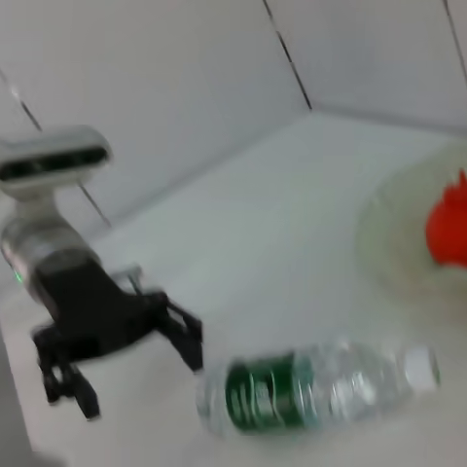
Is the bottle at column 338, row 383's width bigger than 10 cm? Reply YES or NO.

NO

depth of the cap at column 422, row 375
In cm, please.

Close to 39.7 cm.

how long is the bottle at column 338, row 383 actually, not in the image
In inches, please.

I make the bottle at column 338, row 383 about 7.4 in.

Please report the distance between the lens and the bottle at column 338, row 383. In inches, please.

The bottle at column 338, row 383 sits about 16.4 in away.

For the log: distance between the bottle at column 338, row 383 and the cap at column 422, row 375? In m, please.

They're about 0.060 m apart.

